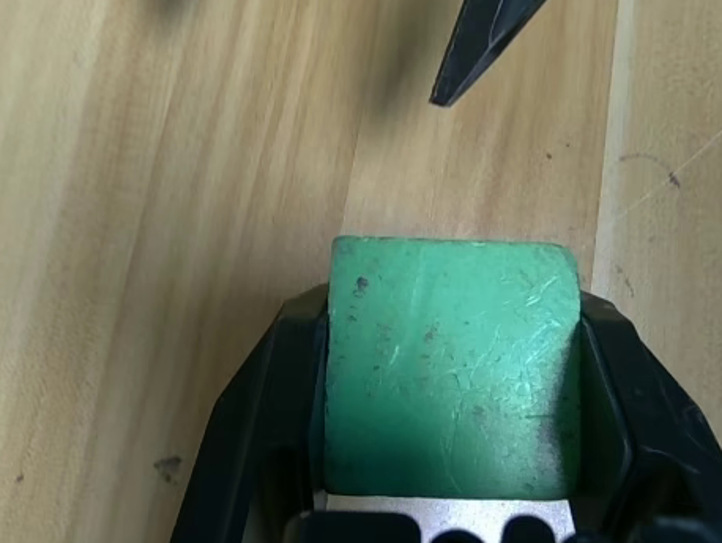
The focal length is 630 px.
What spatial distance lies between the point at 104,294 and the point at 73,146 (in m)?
0.046

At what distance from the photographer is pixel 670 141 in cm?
20.3

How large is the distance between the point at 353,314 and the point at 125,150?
123 mm

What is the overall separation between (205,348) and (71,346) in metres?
0.036

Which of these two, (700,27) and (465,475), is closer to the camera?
(465,475)

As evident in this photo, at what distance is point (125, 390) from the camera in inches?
6.97

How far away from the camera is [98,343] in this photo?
17.9cm

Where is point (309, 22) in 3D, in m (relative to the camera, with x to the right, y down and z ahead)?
(-0.016, -0.080, 0.202)

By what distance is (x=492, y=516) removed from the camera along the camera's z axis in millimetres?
174

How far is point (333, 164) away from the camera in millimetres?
193

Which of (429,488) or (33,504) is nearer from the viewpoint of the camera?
(429,488)

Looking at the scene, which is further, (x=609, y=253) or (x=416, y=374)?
(x=609, y=253)

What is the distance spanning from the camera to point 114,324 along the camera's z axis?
180 millimetres

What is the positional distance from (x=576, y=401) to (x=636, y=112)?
14.6 cm

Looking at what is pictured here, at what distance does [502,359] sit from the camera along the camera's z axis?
0.308 feet

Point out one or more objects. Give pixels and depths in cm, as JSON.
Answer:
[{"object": "green block", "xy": [453, 365], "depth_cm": 9.4}]

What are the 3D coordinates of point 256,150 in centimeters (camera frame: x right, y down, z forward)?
(-3.2, -3.7, 19.3)

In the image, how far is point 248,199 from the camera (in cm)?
19.0
